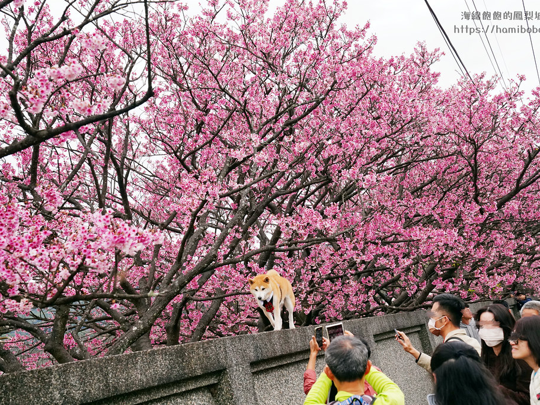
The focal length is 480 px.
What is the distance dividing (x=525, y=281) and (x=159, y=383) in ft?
53.4

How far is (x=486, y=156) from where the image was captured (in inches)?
469

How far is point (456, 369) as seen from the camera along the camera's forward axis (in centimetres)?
231

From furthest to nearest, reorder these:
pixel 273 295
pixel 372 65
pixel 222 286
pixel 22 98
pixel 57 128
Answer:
pixel 372 65 > pixel 222 286 > pixel 273 295 > pixel 22 98 > pixel 57 128

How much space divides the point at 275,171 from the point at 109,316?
3572 millimetres

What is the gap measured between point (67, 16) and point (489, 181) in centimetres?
1217

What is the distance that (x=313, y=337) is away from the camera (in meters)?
3.67

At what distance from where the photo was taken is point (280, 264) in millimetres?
9024

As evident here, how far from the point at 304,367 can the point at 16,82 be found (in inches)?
148

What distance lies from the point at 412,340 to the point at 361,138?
392 cm

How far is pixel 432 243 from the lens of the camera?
31.7 ft

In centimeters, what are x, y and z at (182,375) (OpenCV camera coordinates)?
(-57, 113, 317)

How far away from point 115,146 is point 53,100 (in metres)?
5.34

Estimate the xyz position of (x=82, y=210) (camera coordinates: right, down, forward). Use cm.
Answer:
(-234, 10, 605)

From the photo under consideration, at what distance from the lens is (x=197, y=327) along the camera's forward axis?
7.80 metres

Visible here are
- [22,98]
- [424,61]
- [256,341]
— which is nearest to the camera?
[22,98]

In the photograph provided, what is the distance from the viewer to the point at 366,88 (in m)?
11.8

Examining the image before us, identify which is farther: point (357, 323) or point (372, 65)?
point (372, 65)

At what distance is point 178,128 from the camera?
9.47 meters

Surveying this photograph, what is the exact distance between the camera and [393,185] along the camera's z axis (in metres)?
13.8

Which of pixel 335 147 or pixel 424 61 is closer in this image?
pixel 335 147

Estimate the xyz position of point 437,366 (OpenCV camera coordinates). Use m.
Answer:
(0.91, 0.89, 2.63)

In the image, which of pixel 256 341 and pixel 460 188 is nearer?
pixel 256 341
